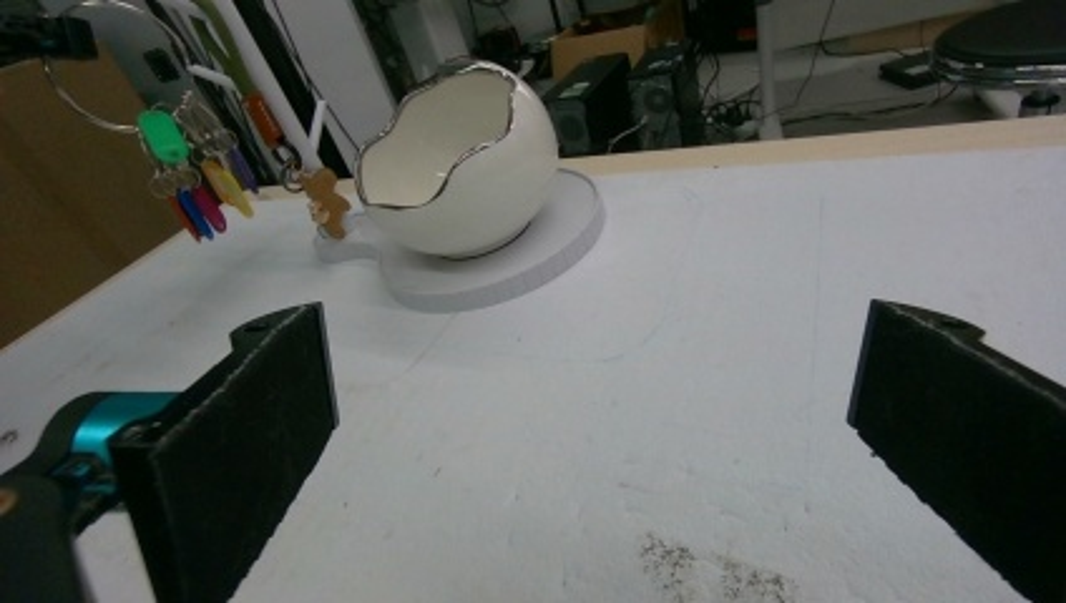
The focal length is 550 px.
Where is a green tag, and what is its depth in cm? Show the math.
Position in the image: (164, 139)
Edges: (150, 111), (174, 161)
Span in pixels = √((174 − 150)² + (161 − 111)²) = 55 px
True span ≈ 3.8 cm
Distance = focal length × true span / span in pixels = 550 × 3.8 / 55 = 38.0 cm
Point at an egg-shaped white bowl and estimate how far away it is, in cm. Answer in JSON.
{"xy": [456, 167], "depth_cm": 29.9}
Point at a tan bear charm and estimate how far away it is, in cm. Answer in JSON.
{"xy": [328, 207], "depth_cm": 43.0}
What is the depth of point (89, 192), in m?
1.614
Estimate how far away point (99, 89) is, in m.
1.554
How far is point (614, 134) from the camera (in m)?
1.744
